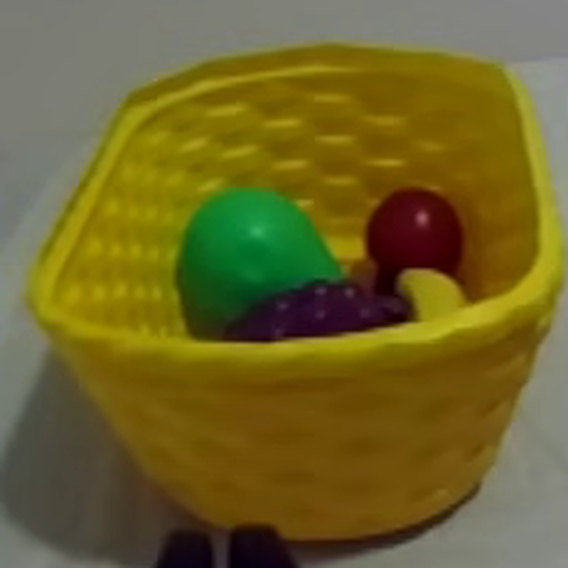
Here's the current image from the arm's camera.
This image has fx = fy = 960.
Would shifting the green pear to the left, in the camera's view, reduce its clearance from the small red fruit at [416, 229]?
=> no
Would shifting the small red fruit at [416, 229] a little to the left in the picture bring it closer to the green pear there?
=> yes
